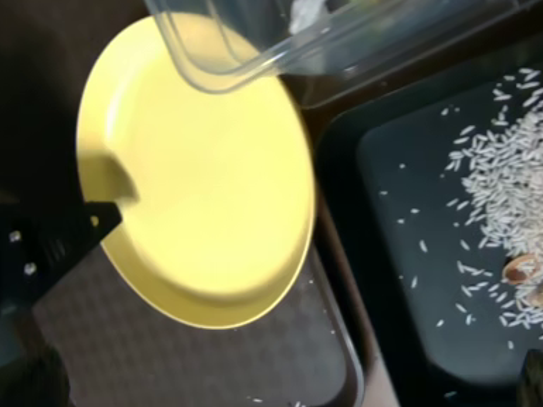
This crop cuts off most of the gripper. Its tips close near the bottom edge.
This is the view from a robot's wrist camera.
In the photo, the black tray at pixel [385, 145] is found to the right of the gripper.
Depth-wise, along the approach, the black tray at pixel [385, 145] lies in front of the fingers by 164 mm.
